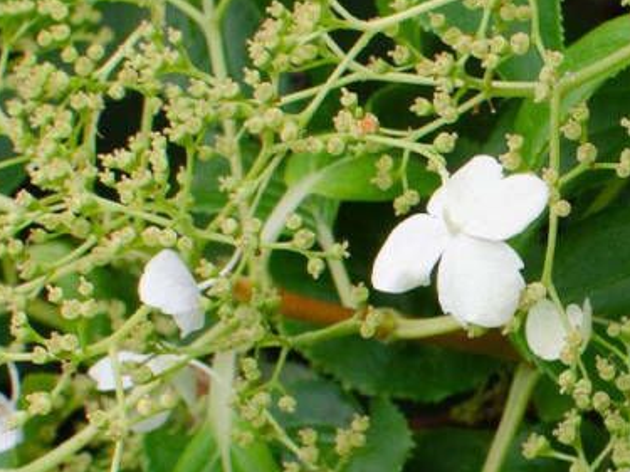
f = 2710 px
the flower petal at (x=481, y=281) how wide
16 millimetres.
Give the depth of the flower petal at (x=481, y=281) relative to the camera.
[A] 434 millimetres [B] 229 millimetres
A
